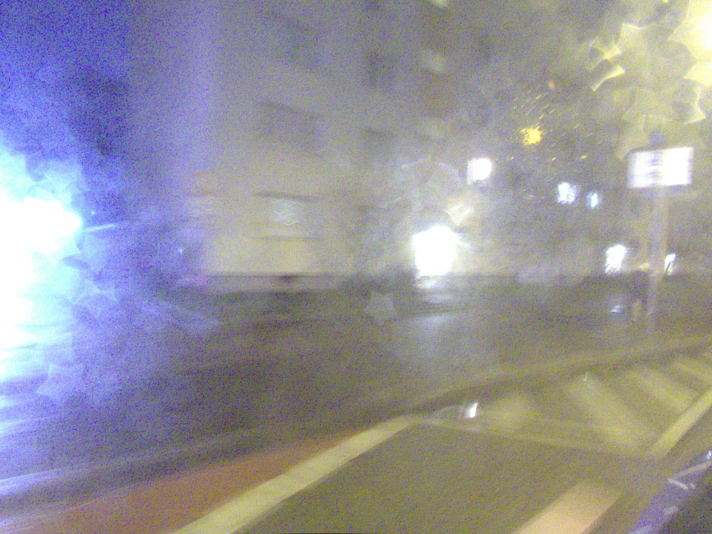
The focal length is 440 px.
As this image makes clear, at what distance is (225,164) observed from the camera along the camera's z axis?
12.9m

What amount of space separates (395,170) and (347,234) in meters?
3.55

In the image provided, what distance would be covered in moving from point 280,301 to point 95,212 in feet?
53.7

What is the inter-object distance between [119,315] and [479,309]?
30.6 ft

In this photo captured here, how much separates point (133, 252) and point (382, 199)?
367 inches

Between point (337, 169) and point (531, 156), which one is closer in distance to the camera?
point (337, 169)

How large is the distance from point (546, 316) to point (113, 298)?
11.8 m

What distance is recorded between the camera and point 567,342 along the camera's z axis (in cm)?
834

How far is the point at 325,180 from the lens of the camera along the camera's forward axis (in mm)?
15092

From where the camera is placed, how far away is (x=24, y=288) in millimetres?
14434

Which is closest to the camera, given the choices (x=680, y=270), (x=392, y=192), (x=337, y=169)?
(x=337, y=169)

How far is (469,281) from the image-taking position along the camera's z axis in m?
20.8

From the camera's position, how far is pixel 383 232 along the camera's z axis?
56.7 ft

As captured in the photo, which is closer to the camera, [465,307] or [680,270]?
[465,307]

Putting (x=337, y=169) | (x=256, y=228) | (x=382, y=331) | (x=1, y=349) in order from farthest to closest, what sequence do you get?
(x=337, y=169)
(x=256, y=228)
(x=382, y=331)
(x=1, y=349)

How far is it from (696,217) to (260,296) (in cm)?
5338

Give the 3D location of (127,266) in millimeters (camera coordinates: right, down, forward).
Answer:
(-7913, -24, 14839)

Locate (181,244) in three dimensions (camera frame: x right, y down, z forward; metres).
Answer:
(-5.58, -0.71, 13.80)

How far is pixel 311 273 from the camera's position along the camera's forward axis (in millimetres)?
15141

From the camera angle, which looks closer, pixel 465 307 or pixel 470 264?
pixel 465 307

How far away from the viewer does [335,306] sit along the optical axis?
10.8 m

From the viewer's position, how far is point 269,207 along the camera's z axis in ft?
46.2

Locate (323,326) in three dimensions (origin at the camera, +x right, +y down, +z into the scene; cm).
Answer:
(-67, 115, 891)
